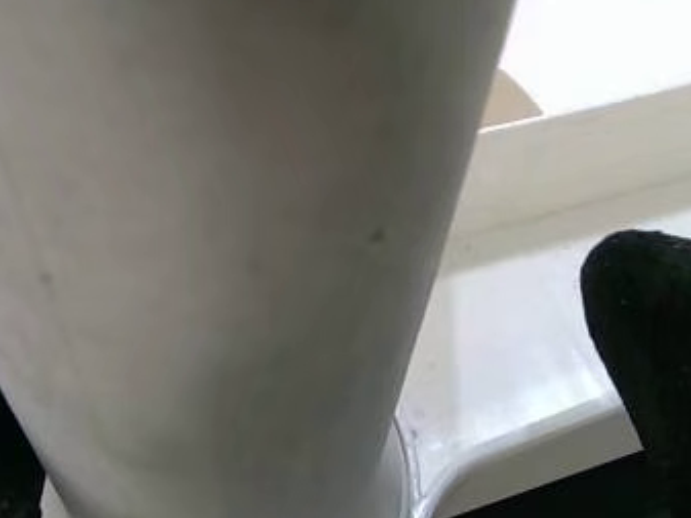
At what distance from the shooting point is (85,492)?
7.6 centimetres

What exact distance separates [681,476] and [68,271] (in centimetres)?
6.2

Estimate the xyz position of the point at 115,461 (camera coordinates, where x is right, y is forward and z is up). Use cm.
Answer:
(-1.9, 6.9, -1.6)

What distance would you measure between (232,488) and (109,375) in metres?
0.018

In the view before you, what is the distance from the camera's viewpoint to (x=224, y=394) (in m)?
0.061

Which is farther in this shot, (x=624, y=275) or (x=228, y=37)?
(x=624, y=275)

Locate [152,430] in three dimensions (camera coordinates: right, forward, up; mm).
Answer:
(-15, 64, -13)

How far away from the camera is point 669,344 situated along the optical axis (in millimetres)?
85

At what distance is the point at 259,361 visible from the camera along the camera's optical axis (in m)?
0.060

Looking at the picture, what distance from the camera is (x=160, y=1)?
0.144 ft

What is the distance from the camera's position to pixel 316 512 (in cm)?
8.4

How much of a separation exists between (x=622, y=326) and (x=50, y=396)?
6.1cm

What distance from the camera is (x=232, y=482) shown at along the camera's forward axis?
71 millimetres

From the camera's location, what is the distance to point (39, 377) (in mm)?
63

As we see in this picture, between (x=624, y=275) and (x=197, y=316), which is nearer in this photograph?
(x=197, y=316)

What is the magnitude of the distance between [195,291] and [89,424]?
1.8 centimetres

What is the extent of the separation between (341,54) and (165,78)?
11 millimetres

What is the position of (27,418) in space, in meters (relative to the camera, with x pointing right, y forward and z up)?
(-0.027, 0.070, -0.014)

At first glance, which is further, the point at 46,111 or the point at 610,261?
the point at 610,261

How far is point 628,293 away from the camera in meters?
0.092
